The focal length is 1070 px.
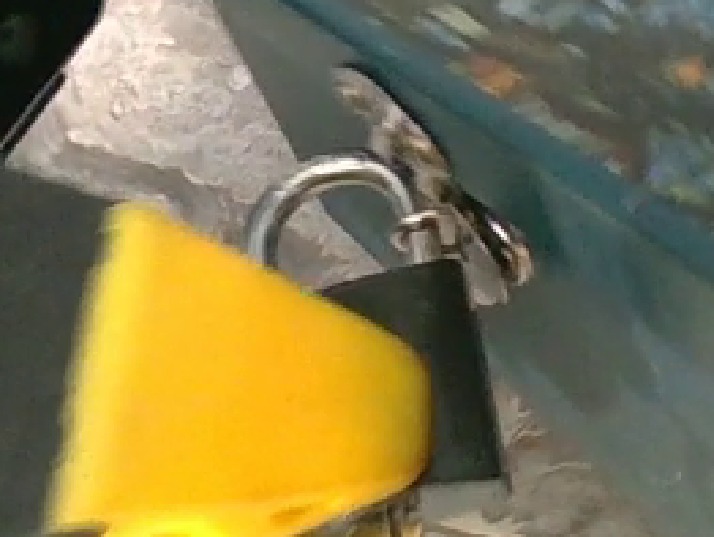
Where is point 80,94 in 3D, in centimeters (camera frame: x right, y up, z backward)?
(-10.2, 6.5, -39.2)

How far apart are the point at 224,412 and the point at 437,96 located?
4.2cm

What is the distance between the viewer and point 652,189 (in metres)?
0.099

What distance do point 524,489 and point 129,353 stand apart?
0.119 meters

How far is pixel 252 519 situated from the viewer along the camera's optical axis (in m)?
0.104

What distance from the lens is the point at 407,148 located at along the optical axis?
12.7 cm

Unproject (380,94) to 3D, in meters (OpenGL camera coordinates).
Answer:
(0.003, 0.021, -0.127)

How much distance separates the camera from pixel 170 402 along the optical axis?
0.334ft

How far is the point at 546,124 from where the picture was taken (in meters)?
0.107

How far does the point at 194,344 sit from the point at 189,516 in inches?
0.66

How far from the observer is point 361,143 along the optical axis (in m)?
0.151

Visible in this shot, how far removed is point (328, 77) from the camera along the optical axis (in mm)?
143

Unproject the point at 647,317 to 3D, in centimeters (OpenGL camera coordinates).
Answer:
(3.0, -0.5, -11.1)

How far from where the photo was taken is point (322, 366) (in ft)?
0.366

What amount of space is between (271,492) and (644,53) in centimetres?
5.8

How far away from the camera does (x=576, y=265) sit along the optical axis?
11.7 centimetres

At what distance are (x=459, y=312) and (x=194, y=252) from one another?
0.101 feet
